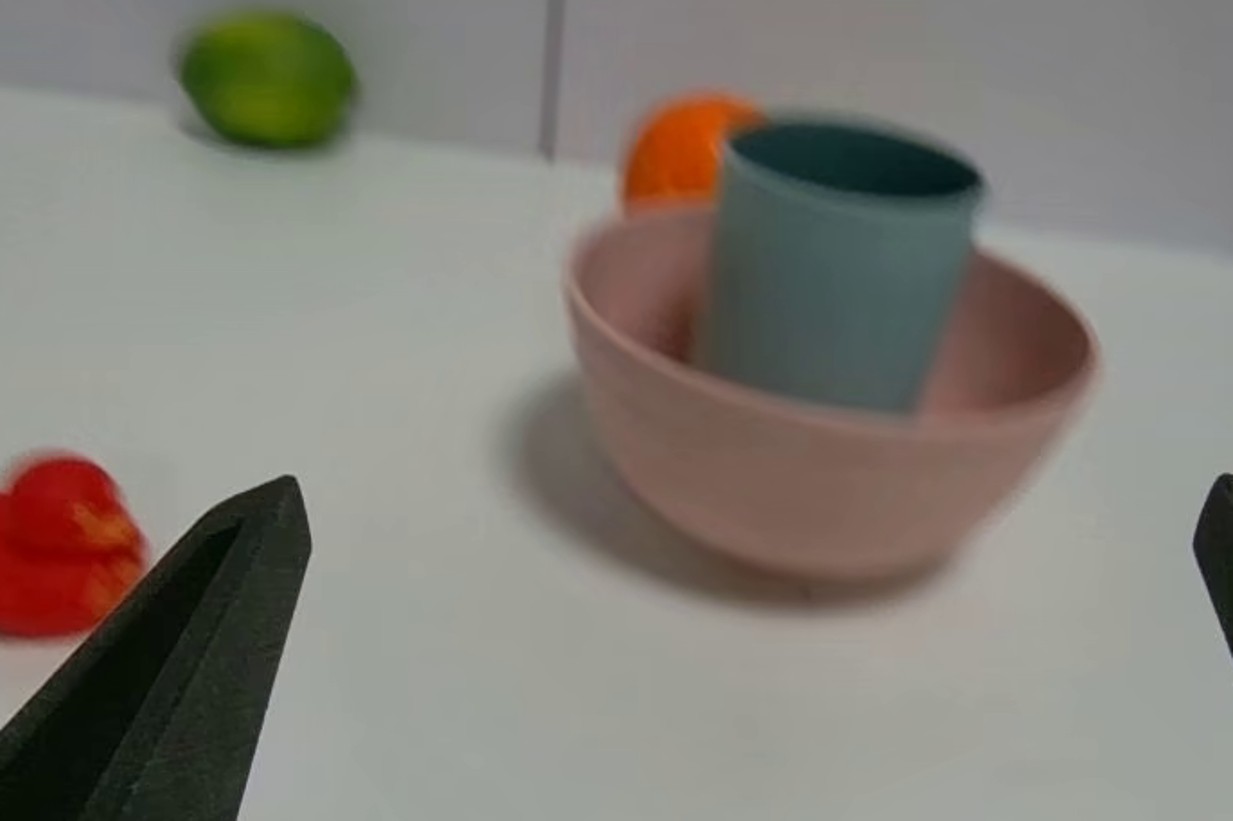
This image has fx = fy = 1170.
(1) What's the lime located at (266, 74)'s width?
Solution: I'd estimate 8.4 cm.
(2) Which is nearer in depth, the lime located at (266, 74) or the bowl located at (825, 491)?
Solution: The closer one is the bowl.
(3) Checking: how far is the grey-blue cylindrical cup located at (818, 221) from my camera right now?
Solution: It's roughly 28.9 cm from the lens.
